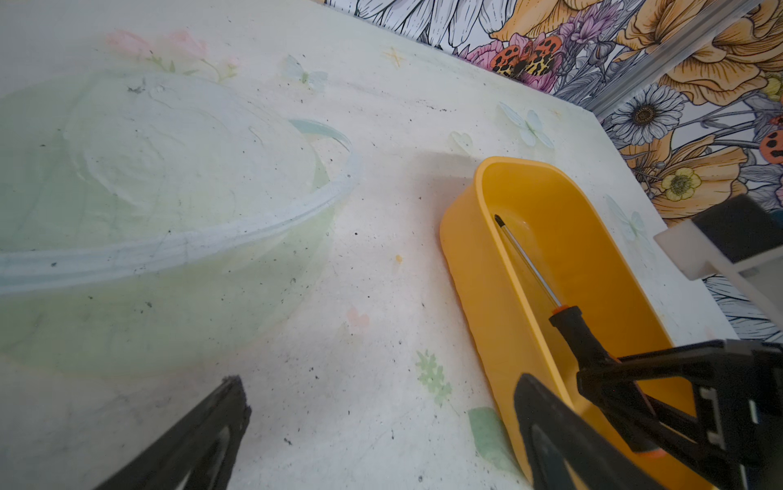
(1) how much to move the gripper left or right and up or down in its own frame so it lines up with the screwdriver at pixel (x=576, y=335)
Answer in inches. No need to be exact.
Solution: 6 inches to the right, then 3 inches down
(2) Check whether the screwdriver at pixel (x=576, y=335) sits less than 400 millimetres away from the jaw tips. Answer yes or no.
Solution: yes
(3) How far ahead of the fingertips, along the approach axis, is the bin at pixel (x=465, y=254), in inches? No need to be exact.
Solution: 5 inches
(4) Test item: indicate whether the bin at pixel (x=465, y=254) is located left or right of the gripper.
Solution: right
